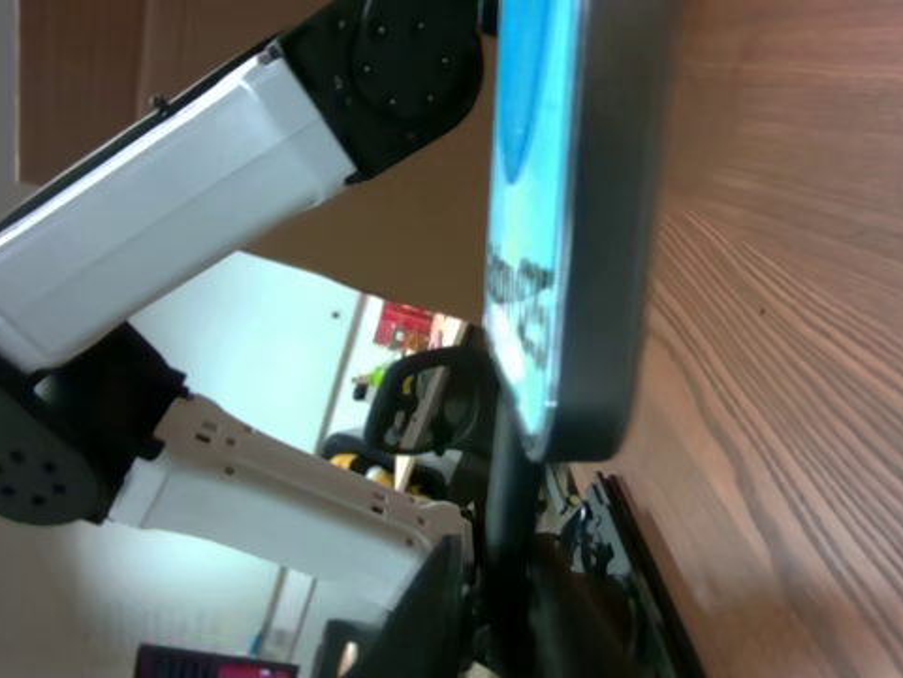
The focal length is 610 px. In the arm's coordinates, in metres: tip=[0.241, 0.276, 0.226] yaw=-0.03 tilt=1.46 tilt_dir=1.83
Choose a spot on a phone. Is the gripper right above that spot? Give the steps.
Phone: pixel (584, 48)
Going straight down, the gripper lands: right of the image
Error right in the image ~ 0.072 m (measured in the arm's xy plane; from this camera angle, the point appears left of the landing spot)
Error up in the image ~ -0.003 m
Image right, in the arm's axes = (cos(yaw), sin(yaw)) = (cos(-0.03), sin(-0.03)) = (1.000, -0.030)
Image up, in the arm's axes = (-sin(yaw), cos(yaw)) = (0.030, 1.000)
Move = error right * image right + error up * image up = 0.072 * (1.000, -0.030) + (-0.003) * (0.030, 1.000) = (0.072, -0.005) m
Target = tip + move = (0.241, 0.276) + (0.072, -0.005) = (0.313, 0.271) m
Distance to move = sqrt(0.072**2 + (-0.005)**2) = 0.072 m
Lined up (within 0.02 m)? 0.072 >= 0.02, so no
